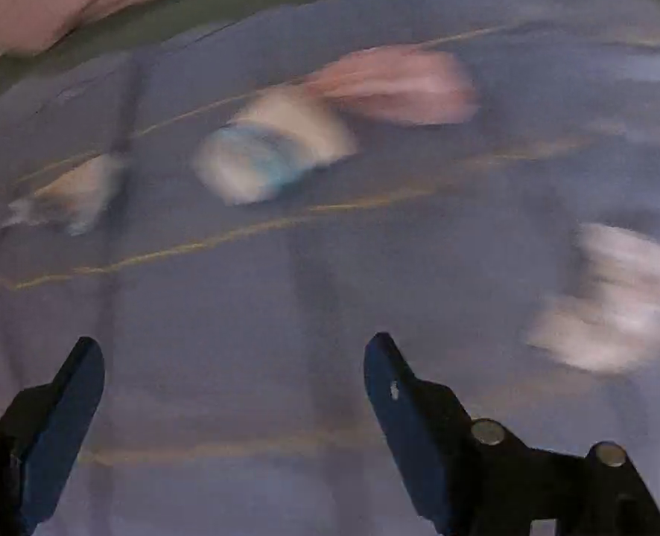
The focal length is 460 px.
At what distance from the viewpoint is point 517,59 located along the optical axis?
13.36 inches

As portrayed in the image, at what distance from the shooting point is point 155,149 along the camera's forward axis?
0.397 meters

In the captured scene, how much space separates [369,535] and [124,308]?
237 mm

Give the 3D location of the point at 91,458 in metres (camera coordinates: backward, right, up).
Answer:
(-0.268, -0.158, -0.138)

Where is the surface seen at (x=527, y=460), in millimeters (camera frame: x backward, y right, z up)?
(-74, 38, -35)

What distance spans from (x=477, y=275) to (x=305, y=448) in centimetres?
14.2

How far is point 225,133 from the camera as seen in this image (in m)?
0.329

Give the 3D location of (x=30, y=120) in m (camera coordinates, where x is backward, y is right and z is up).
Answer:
(-0.495, -0.394, 0.195)

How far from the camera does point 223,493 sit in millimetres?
244

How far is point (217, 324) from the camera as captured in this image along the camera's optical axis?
299mm

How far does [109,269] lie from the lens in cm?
34.2

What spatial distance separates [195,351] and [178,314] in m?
0.034

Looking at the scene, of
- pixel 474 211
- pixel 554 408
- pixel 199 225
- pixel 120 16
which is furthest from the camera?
pixel 120 16

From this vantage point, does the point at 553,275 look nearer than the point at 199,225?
Yes

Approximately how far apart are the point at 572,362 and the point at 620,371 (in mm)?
33

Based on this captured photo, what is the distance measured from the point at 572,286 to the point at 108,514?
32.5 centimetres

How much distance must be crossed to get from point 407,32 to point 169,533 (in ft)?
1.471

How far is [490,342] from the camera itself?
252 millimetres

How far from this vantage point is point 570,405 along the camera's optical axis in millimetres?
224

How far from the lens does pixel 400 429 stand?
9.5 centimetres

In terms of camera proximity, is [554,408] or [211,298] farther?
[211,298]

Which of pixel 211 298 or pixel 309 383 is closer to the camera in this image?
pixel 309 383

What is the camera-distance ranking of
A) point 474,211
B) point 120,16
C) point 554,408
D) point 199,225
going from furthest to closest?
point 120,16, point 199,225, point 474,211, point 554,408
